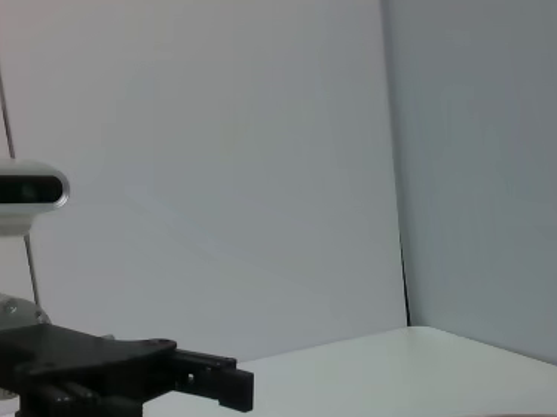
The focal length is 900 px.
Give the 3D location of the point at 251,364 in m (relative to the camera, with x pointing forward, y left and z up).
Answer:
(0.953, 0.029, -0.166)

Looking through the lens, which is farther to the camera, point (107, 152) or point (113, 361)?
point (107, 152)

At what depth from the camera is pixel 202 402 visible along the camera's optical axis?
83.2cm

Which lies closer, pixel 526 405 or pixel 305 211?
pixel 526 405

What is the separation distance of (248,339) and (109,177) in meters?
0.228

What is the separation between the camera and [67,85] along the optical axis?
2.852ft

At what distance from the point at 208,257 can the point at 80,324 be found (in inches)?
5.67

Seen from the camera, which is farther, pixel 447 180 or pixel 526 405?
pixel 447 180

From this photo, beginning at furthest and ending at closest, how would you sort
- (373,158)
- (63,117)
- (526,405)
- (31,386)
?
(373,158) > (63,117) > (526,405) > (31,386)

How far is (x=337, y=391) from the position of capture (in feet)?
2.689

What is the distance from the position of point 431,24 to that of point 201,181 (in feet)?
0.923

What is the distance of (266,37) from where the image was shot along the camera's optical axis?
94.2cm

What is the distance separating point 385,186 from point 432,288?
0.127 metres

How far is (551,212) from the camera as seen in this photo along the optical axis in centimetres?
78.3

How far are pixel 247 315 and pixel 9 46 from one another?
1.157 feet

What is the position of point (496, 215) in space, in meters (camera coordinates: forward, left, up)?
(0.858, -0.210, -0.007)

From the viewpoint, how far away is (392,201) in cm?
101.6

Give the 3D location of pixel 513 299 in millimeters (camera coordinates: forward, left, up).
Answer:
(856, -227, -87)

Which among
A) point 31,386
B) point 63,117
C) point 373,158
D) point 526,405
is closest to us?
point 31,386

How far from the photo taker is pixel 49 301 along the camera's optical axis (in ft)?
2.886

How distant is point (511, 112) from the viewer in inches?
32.12

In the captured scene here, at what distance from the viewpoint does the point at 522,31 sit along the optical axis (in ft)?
2.584

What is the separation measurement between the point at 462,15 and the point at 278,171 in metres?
0.246
